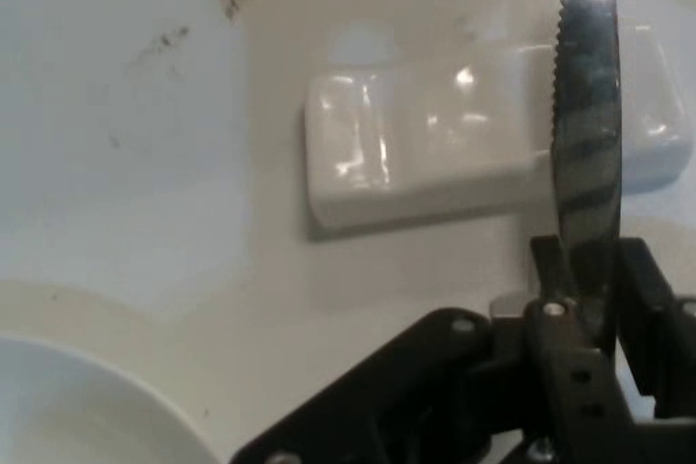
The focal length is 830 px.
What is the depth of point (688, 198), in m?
0.239
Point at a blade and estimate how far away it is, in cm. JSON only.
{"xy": [590, 95], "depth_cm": 17.8}
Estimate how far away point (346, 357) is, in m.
0.226
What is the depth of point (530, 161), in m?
0.226
